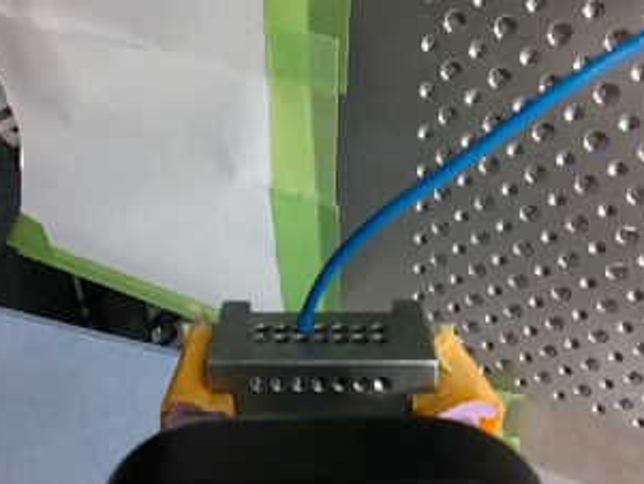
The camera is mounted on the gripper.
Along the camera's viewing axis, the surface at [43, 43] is 41.8 cm out.
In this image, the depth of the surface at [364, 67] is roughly 28.8 cm.
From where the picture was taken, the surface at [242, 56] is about 32.1 cm away.
